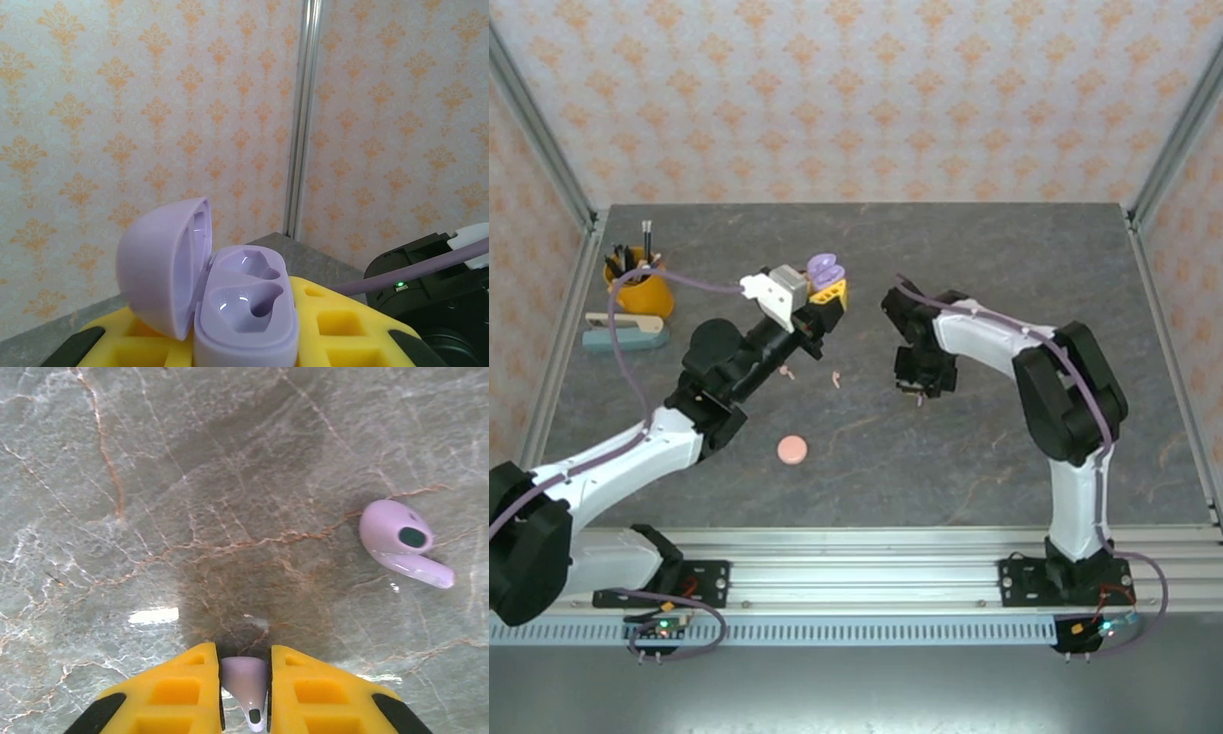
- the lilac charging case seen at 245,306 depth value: 0.066 metres
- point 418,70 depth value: 0.614 metres
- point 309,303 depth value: 0.070 metres
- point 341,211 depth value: 0.796 metres
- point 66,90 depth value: 0.446 metres
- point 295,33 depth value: 0.751 metres
